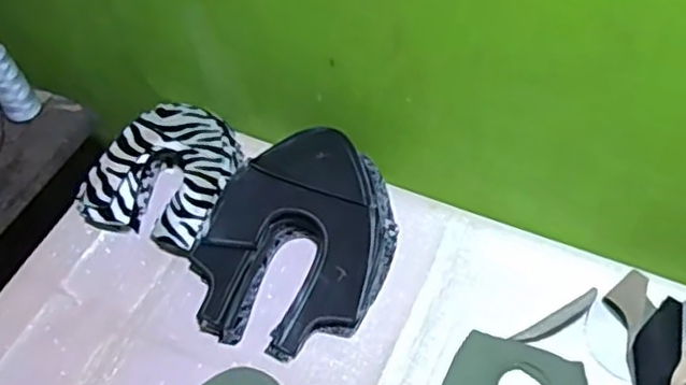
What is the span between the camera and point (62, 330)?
0.782 m

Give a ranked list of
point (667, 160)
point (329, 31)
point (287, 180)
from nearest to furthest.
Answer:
point (667, 160) < point (329, 31) < point (287, 180)

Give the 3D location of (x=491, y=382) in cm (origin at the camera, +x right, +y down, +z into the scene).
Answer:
(14.7, 18.7, 70.7)

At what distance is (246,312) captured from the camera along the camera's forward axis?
776mm

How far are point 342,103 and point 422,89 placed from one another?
0.107 meters

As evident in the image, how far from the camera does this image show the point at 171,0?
831 millimetres

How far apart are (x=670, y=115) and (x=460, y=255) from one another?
282 mm

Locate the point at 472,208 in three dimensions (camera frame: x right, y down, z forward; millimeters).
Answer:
(150, 18, 833)

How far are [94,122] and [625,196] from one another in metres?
0.704

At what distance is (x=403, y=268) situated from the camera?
80.7 cm

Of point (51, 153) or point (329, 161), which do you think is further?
point (51, 153)

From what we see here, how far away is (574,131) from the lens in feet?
2.287

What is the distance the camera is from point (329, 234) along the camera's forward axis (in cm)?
76.1

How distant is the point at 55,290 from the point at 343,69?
0.408 meters

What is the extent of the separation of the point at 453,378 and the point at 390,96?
11.51 inches

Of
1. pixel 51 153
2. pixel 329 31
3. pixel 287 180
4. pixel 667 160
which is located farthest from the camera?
pixel 51 153

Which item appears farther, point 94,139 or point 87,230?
point 94,139

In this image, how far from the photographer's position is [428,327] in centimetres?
75.5

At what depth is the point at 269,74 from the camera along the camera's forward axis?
0.848 metres

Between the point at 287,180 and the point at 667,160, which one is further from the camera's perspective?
the point at 287,180

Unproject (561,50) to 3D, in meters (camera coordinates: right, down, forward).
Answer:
(0.187, -0.122, 0.614)

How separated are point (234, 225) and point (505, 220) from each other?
0.309 m

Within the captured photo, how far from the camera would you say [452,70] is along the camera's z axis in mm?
698
